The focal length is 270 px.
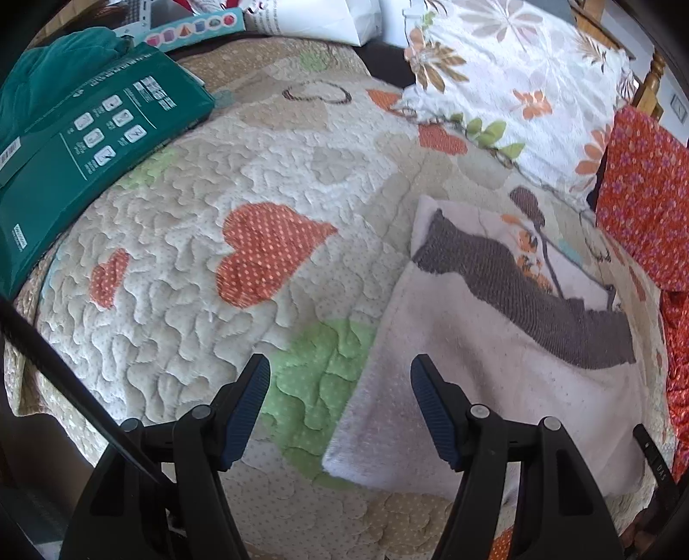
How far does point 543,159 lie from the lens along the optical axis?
30.9 cm

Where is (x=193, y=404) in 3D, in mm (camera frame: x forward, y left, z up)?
(123, 83, -65)

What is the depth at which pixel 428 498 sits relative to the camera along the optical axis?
11.7 centimetres

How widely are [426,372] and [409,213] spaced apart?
0.573ft

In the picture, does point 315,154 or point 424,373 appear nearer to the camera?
point 424,373

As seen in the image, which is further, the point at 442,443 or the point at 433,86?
the point at 433,86

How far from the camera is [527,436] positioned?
0.06 metres

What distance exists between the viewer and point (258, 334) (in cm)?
14.9

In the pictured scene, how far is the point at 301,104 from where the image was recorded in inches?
11.66

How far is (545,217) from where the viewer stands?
0.976 ft

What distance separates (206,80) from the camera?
0.863ft

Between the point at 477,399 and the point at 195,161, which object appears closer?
the point at 477,399

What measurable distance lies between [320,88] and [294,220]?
1.007 ft

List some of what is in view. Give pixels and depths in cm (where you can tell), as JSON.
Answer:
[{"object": "quilted bedspread", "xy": [171, 267], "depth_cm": 15.7}, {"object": "grey knit band", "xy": [518, 299]}, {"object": "floral pillow", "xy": [517, 87]}, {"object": "green box", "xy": [85, 146]}]

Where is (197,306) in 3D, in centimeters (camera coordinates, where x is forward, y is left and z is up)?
(15.0, 9.0, -1.1)

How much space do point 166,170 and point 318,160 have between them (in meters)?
0.15

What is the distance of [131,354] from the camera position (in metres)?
0.12

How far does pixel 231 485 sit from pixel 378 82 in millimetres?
619
